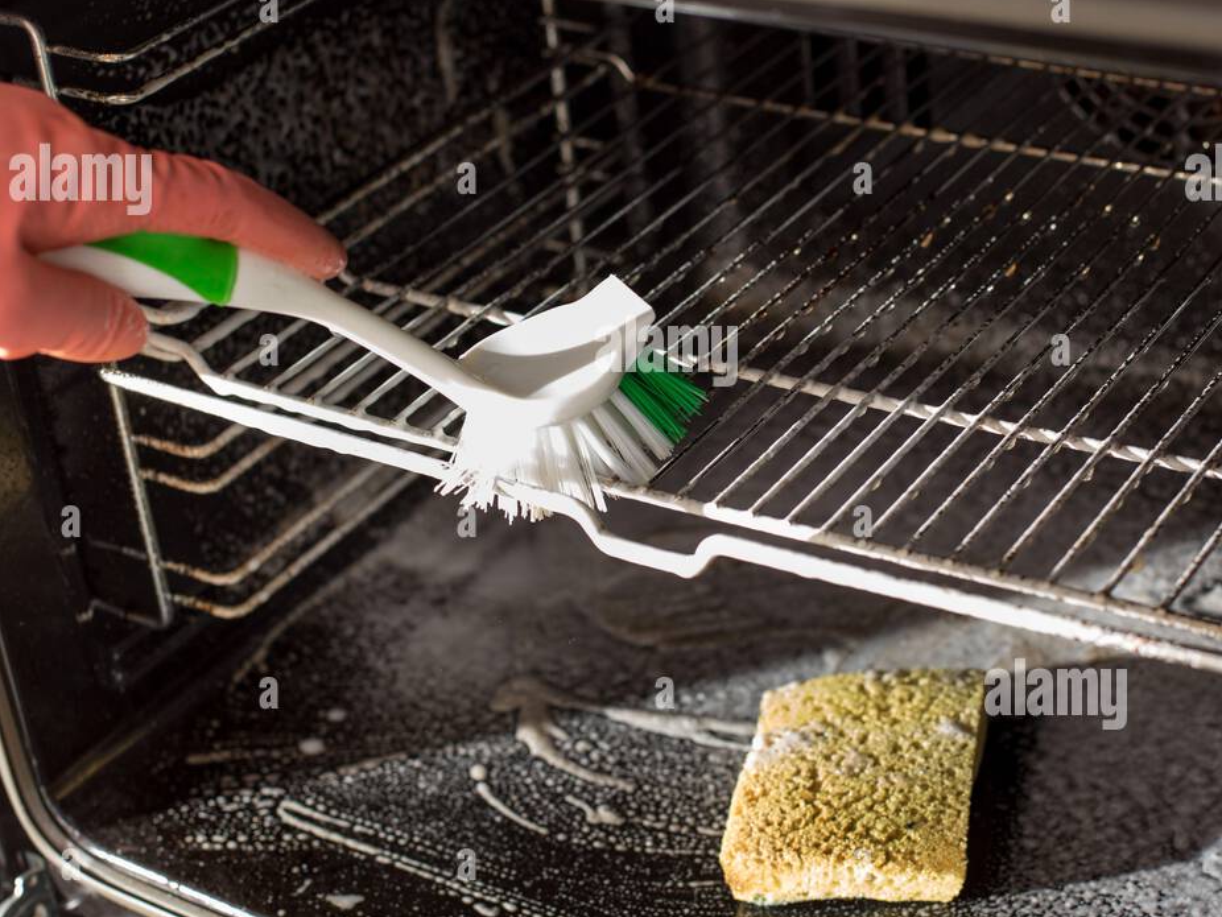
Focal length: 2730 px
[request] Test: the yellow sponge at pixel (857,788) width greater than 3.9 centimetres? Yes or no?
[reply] yes
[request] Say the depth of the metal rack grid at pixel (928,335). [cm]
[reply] roughly 101.7 centimetres
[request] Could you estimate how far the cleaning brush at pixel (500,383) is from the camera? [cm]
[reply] roughly 85.7 centimetres
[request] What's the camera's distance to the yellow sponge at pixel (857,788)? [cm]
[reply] roughly 90.6 centimetres
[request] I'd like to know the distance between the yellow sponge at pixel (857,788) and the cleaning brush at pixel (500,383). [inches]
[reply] roughly 7.2 inches
